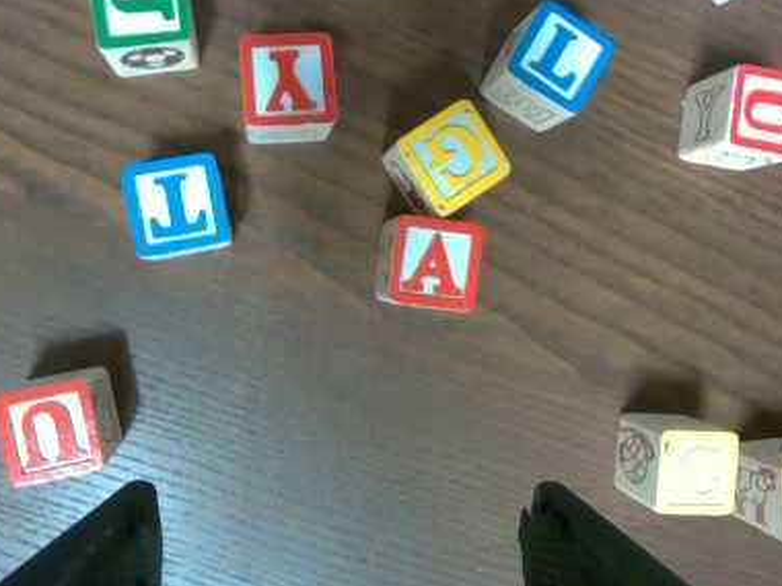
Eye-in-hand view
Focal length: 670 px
Input: Robot, is the blue-lettered wooden cube at pixel (171, 188) under 7 cm from your finger tips? True or false?
Output: false
